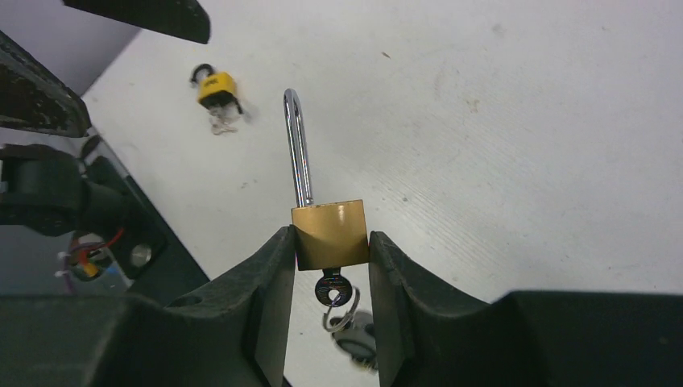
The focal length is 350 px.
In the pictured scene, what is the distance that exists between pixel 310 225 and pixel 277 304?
43 mm

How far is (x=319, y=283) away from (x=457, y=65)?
0.342 m

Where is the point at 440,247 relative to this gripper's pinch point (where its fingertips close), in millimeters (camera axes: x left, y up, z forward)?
(-105, -37, 202)

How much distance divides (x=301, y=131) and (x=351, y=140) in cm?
26.4

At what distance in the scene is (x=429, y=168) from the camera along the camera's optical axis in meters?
0.376

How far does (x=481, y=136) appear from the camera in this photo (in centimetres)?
36.9

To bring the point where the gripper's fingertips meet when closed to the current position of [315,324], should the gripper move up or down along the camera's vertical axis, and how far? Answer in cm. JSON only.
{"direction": "down", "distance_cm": 12.0}

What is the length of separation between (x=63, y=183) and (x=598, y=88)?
56.9 centimetres

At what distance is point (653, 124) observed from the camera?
32.5cm

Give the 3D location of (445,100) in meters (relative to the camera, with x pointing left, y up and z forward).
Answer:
(-0.120, 0.104, 0.391)

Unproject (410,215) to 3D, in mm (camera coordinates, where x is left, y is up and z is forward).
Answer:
(-75, -24, 368)

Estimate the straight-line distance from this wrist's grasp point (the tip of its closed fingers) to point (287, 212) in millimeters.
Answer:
269

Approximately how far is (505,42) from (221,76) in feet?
1.159

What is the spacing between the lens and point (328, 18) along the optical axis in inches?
18.56

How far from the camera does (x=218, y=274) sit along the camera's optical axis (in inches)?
16.39

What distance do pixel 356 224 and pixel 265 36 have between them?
0.442 m

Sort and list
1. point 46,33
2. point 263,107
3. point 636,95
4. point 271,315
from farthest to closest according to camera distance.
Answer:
point 46,33 → point 263,107 → point 636,95 → point 271,315

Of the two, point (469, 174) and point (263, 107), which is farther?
point (263, 107)

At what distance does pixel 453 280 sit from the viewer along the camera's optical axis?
34.0 centimetres

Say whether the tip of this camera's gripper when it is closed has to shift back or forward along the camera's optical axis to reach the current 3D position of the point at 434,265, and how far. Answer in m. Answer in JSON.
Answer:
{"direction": "forward", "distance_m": 0.199}

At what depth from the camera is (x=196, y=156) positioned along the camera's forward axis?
1.556 ft

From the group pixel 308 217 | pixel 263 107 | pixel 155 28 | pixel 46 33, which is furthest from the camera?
pixel 46 33

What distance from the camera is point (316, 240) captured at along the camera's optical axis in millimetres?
137

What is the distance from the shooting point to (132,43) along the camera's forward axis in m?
0.581

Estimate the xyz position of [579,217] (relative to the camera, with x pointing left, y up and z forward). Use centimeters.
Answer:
(-22.4, -2.3, 32.3)

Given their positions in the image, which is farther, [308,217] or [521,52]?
[521,52]
